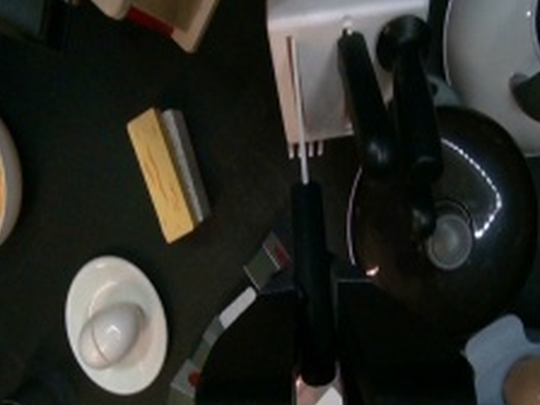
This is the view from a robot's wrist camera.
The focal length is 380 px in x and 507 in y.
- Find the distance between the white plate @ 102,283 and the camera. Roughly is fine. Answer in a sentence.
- Along the camera's viewing axis, the white plate @ 102,283 is 346 mm out.
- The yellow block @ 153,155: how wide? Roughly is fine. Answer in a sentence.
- In reality, the yellow block @ 153,155 is 25 mm wide.
